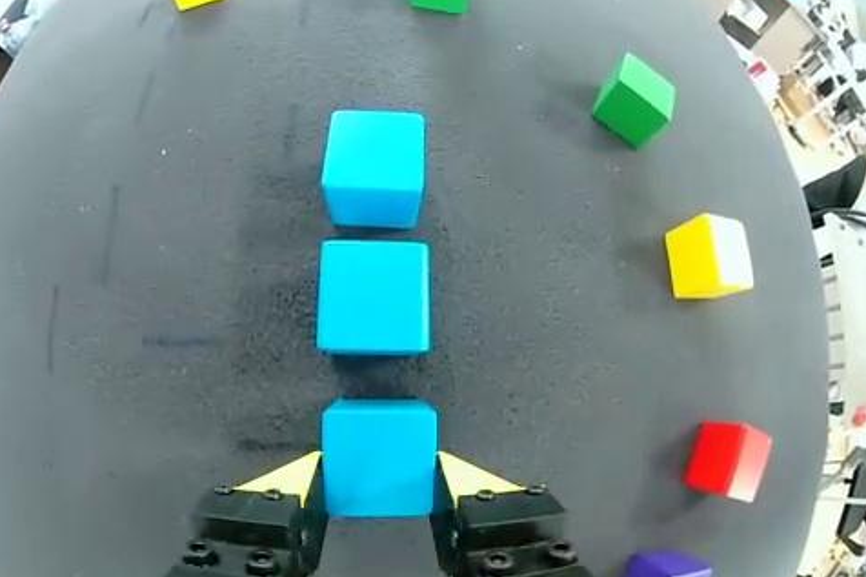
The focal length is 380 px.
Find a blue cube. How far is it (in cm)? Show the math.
Pixel: (379, 457)
Endpoints: (322, 459), (437, 459)
Size in pixels = 437 - 322 = 115 px
Actual size ≈ 2.9 cm
Distance from the camera = focal length × actual size / size in pixels = 380 × 2.9 / 115 = 9.6 cm
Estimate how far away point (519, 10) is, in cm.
16.0
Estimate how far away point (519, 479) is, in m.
0.12
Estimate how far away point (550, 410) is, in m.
0.13
